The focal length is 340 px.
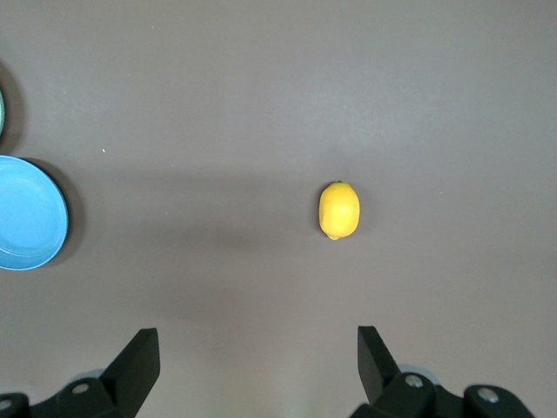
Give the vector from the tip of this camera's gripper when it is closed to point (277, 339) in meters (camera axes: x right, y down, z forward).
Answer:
(0.004, 0.175, 0.449)

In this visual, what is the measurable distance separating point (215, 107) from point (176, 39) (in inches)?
4.61

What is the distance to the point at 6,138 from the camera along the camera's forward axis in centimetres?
56.1

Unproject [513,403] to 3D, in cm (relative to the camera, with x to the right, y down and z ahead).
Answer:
(6.5, 5.4, 9.3)

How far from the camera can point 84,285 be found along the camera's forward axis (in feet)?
1.999

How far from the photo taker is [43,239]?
582mm

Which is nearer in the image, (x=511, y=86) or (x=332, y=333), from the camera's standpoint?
(x=511, y=86)

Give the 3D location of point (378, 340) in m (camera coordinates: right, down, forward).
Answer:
(0.039, 0.052, 0.134)

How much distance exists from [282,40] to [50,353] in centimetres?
70.8

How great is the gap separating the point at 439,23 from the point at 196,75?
375mm

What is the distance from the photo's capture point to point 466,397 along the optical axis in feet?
0.318

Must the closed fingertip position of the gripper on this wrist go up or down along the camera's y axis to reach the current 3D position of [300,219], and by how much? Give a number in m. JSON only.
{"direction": "up", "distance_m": 0.044}

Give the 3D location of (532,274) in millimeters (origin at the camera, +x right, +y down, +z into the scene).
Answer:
(425, 109, 564)

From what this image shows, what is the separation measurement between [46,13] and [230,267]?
0.494 metres

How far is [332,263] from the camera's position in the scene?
57.8cm

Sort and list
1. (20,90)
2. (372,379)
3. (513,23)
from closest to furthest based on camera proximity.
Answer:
(372,379)
(513,23)
(20,90)

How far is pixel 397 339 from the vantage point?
60.1cm

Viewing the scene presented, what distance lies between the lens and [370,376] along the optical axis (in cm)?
12.8

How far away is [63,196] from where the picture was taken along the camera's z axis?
1.822ft

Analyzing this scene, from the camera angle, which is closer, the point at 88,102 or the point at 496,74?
the point at 496,74

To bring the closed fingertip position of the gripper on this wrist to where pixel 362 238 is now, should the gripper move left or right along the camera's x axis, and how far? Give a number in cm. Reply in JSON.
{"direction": "right", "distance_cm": 14.8}

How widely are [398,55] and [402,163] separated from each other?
0.536 feet

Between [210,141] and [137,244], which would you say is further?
[137,244]

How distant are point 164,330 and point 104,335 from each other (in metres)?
0.118

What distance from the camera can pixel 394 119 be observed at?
20.68 inches

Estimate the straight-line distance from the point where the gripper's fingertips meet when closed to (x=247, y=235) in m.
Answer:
0.414

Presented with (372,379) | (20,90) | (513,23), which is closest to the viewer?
(372,379)
